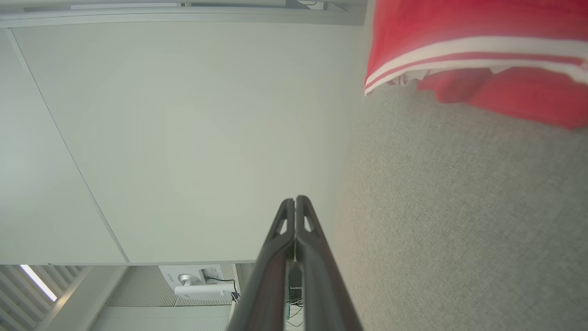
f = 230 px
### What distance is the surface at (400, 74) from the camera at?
Roughly 0.161 metres.

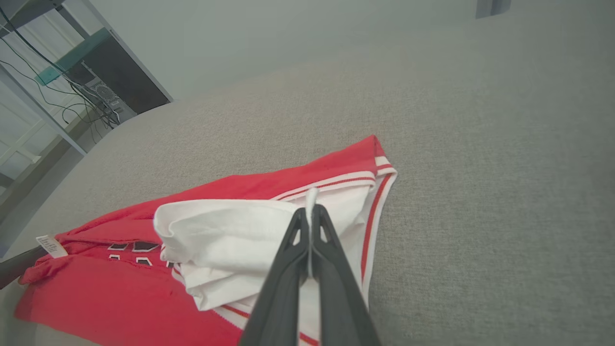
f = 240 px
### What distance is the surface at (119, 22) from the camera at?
Roughly 0.615 metres.

